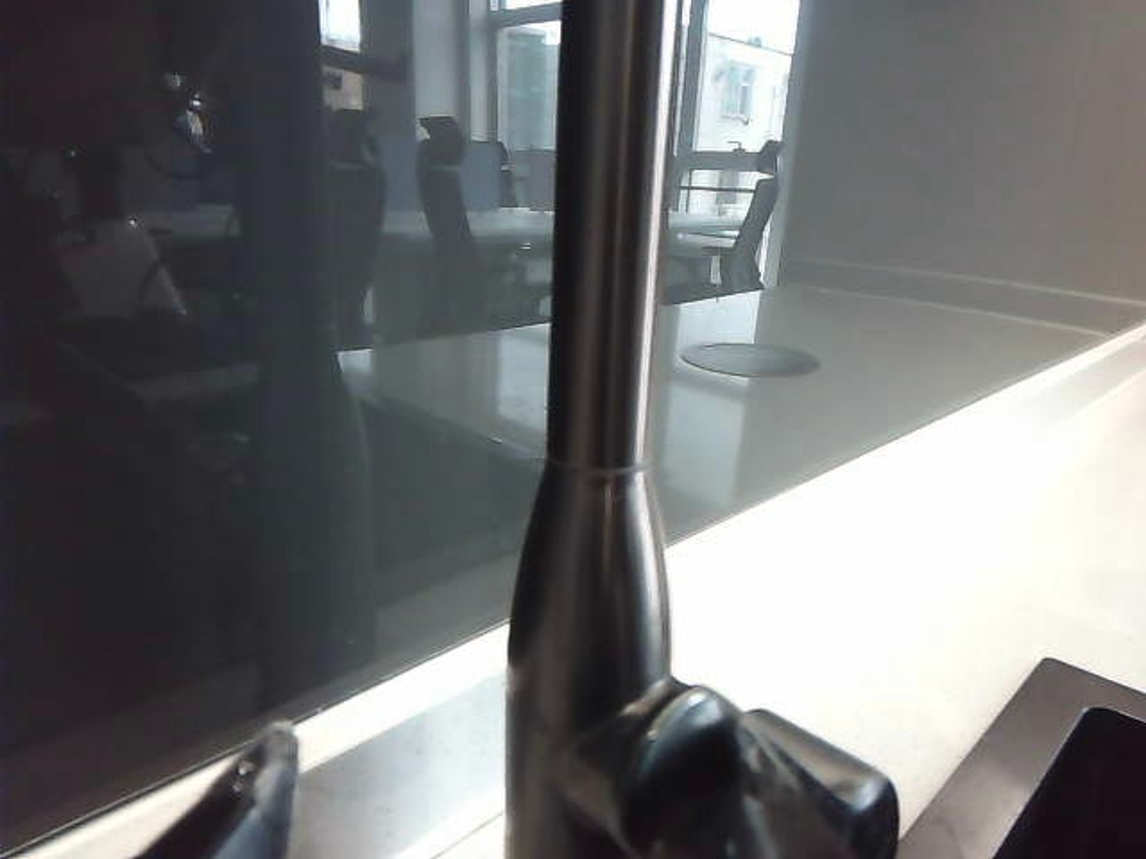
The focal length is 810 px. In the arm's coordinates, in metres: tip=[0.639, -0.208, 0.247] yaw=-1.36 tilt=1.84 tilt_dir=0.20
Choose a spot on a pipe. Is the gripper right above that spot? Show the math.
Pipe: pixel (600, 357)
Going straight down, the gripper lands: below the picture
Error right in the picture ≈ 0.013 m
Error up in the picture ≈ 0.088 m
Picture right, in the arm's axes = (cos(yaw), sin(yaw)) = (cos(-1.36), sin(-1.36)) = (0.209, -0.978)
Picture up, in the arm's axes = (-sin(yaw), cos(yaw)) = (0.978, 0.209)
Move = error right × picture right + error up × picture up = 0.013 × (0.209, -0.978) + 0.088 × (0.978, 0.209) = (0.089, 0.006) m
Goal = tip + move = (0.639, -0.208) + (0.089, 0.006) = (0.728, -0.202) m
Distance to move = √(0.089² + 0.006²) = 0.089 m
Lined up (within 0.02 m)? 0.089 ≥ 0.02, so no
